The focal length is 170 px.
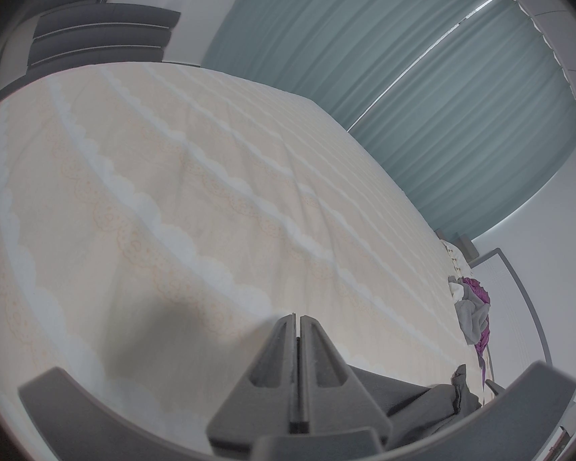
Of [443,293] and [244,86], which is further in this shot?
[443,293]

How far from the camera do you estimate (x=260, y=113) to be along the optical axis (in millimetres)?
289

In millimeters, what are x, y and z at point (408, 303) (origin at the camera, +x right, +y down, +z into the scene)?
(183, 113, 219)

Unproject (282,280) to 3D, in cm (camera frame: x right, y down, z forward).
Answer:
(-0.4, 3.6, 12.3)

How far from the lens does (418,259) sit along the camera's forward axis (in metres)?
0.38

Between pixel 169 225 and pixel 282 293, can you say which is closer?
pixel 169 225

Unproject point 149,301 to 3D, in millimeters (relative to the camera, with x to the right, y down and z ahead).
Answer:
(-68, 34, 69)

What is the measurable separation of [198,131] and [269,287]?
175mm

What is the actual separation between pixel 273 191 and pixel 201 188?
0.235 feet

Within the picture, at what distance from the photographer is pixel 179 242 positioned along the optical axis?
94 millimetres

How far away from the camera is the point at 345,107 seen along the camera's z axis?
1103 mm

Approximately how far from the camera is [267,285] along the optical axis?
0.11 meters

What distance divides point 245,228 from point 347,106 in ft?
4.67

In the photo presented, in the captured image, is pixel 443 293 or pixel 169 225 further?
pixel 443 293

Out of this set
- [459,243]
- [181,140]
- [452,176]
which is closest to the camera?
[181,140]

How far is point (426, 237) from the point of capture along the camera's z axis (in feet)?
2.19

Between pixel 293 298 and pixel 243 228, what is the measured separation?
62mm

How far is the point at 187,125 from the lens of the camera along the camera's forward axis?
0.16m

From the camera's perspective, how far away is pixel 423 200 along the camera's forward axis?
123.3 centimetres

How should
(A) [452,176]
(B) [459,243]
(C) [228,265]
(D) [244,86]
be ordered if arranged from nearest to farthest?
(C) [228,265]
(D) [244,86]
(A) [452,176]
(B) [459,243]

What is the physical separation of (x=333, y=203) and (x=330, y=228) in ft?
0.19

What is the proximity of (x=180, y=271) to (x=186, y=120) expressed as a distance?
17.3 centimetres

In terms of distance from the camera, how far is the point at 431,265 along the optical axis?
442 millimetres
